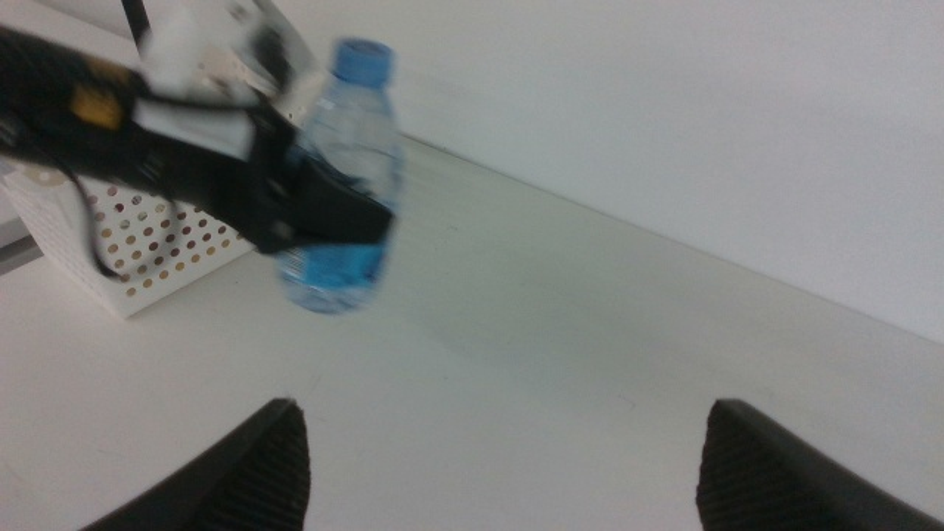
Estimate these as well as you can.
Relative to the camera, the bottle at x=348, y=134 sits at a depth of 13.2 inches.
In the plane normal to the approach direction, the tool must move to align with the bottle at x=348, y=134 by 2.7 inches to the left and 0.6 inches up.
